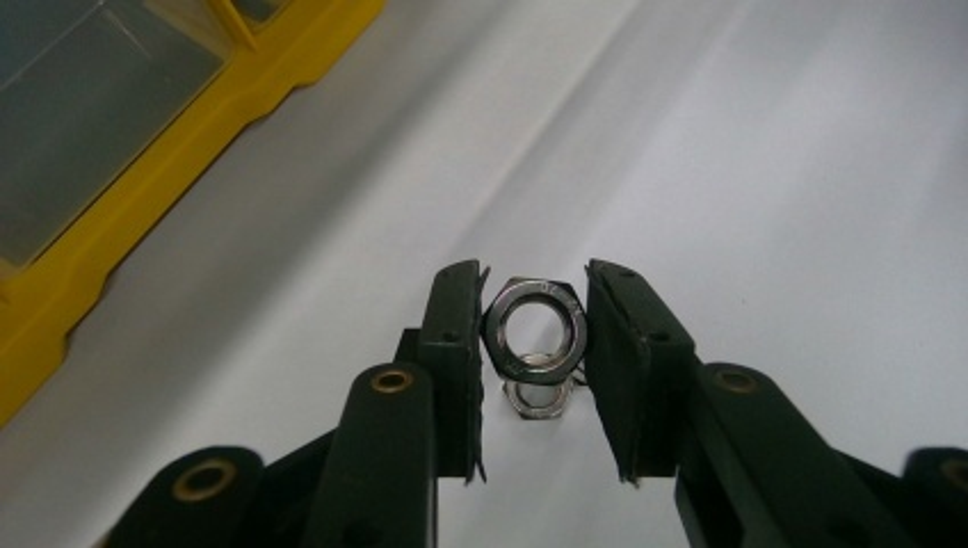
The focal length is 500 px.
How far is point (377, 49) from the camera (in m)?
0.22
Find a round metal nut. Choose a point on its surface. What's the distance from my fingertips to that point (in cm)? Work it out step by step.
Where the fingertips would meet: at (527, 306), depth ≈ 11.4 cm
Round metal nut: at (546, 371), depth ≈ 8.8 cm
Ahead = object depth − fingertip depth = 8.8 − 11.4 = -2.6 cm
Right of the fingertips ≈ 0.1 cm
Down from the fingertips ≈ 1.0 cm
Straight-line distance = √(ahead² + right² + down²) = √((-2.6)² + 0.1² + 1.0²) = 2.8 cm
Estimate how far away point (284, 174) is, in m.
0.20
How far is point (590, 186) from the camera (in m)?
0.19
